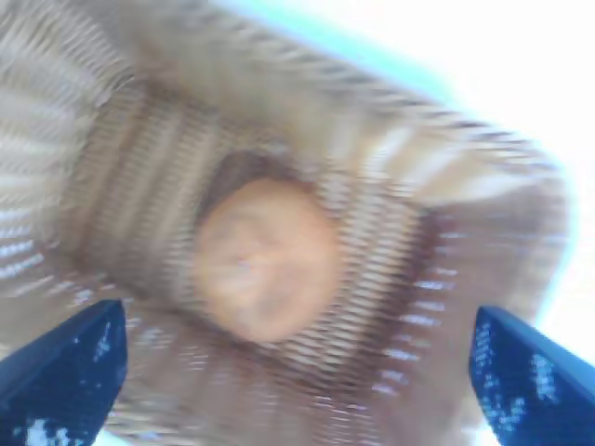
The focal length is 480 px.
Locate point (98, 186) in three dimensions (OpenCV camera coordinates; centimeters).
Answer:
(-11.8, -1.5, 27.9)

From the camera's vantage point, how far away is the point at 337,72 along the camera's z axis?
20.2cm

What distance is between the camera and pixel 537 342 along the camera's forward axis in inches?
3.89

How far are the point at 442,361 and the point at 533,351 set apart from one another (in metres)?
0.15

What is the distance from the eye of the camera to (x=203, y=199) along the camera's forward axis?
278 millimetres

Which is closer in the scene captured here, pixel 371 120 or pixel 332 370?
pixel 371 120

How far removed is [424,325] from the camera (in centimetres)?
25.9

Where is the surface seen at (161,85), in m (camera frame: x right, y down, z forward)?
(-0.081, -0.074, 0.278)

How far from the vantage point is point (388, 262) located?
0.902 feet

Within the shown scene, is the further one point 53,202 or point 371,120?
point 53,202

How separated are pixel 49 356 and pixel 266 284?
0.497ft

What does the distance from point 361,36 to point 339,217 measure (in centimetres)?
10.8

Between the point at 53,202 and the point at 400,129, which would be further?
the point at 53,202

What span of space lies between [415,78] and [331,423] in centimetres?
19.9

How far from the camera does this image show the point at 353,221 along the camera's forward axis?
0.907 feet

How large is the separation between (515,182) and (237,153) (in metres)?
0.15

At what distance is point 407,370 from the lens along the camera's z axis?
256 millimetres

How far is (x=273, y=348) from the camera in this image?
0.27m

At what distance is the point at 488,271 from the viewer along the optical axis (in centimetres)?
22.6

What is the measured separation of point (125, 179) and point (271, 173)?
0.09 meters

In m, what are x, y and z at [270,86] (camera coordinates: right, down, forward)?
(-0.015, -0.060, 0.228)
